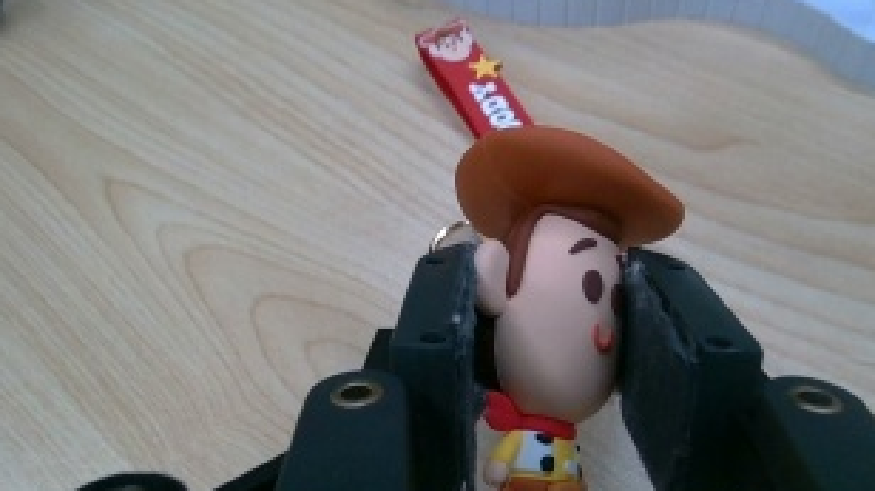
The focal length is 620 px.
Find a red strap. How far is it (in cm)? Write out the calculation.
Position in the image: (475, 80)
Edges: (446, 98), (497, 63)
Size in pixels = √((497 - 446)² + (98 - 63)²) = 62 px
Actual size ≈ 2.0 cm
Distance from the camera = focal length · actual size / size in pixels = 620 · 2.0 / 62 = 20.0 cm
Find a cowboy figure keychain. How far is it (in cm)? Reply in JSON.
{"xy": [555, 322], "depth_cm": 9.2}
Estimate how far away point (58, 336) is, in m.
0.159
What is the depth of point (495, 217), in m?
0.111
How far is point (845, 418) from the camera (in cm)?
6.6
